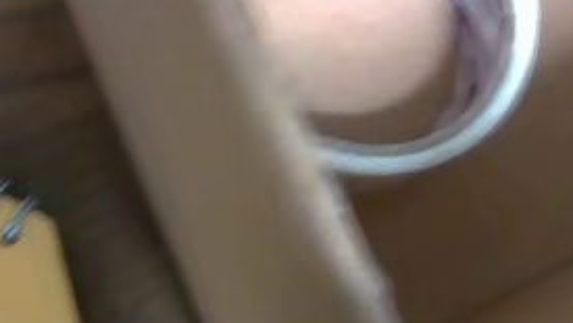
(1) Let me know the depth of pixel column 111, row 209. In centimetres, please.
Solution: approx. 16.3 cm
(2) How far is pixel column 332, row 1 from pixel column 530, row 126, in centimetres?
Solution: approx. 6.5 cm
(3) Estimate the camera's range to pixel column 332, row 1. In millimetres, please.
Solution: approx. 190 mm
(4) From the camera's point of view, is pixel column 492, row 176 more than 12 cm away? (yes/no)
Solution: yes
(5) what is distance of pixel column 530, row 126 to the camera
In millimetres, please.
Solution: approx. 198 mm
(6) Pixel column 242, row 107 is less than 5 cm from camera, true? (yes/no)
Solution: no
